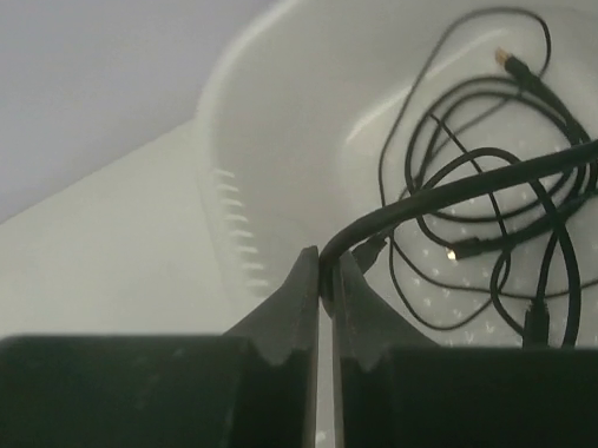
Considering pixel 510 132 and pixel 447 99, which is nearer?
pixel 510 132

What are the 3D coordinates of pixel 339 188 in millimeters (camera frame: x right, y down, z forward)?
(37, -33, 425)

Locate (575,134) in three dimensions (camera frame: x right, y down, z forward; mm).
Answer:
(197, -64, 313)

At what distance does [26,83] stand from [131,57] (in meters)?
0.110

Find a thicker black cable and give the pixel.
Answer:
(484, 178)

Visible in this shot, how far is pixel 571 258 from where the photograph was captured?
0.998 ft

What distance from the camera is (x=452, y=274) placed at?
0.356 m

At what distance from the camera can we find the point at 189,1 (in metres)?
0.390

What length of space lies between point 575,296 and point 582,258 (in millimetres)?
28

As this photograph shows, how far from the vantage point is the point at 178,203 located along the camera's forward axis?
55.6cm

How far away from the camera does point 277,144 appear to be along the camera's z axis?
372mm

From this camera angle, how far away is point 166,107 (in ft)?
1.763

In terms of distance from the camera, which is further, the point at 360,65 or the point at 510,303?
the point at 360,65

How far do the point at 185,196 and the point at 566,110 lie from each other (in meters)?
0.405

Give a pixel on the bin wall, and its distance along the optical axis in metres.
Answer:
[258, 63], 0.333 metres

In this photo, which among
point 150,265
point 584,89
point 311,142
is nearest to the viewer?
point 584,89

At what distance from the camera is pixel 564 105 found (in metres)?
0.322

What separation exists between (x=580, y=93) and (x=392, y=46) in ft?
0.482

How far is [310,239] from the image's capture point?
14.62 inches
